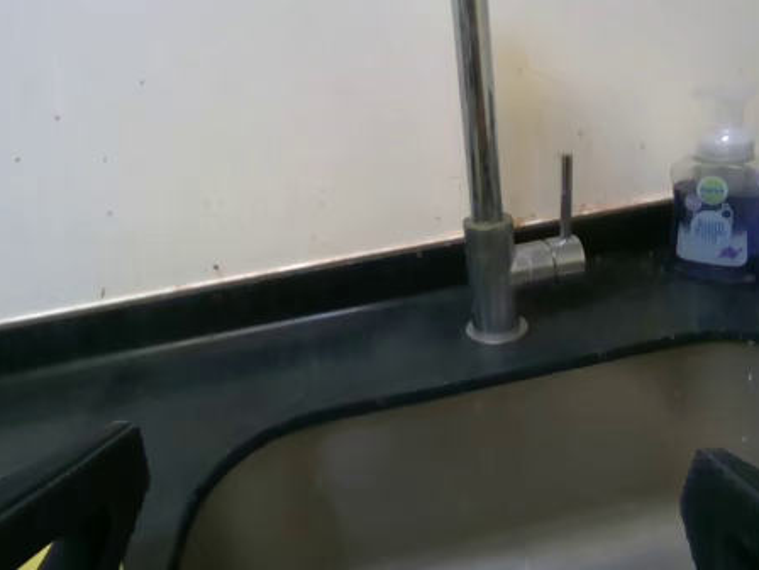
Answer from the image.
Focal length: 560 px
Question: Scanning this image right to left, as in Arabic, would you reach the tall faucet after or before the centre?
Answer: before

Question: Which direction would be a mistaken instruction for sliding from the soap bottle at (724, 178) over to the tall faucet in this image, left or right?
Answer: right

